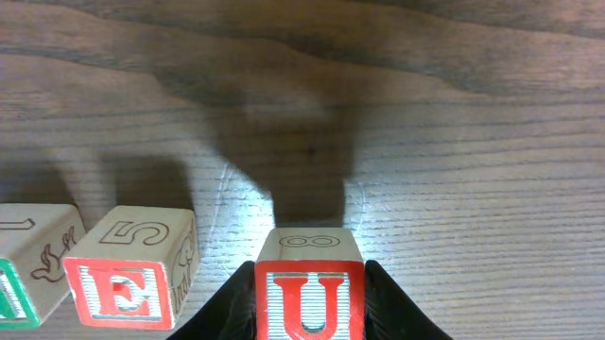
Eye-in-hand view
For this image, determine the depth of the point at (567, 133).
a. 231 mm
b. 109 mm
b
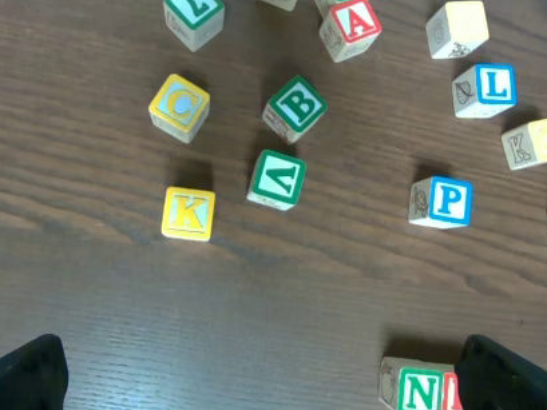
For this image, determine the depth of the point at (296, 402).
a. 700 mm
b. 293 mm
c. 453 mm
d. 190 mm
b
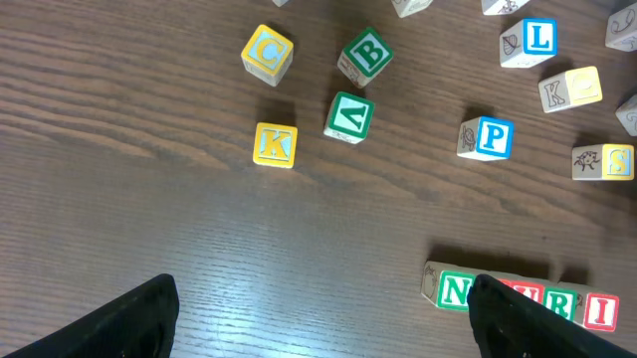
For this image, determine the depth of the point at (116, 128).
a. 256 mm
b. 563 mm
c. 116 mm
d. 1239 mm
a
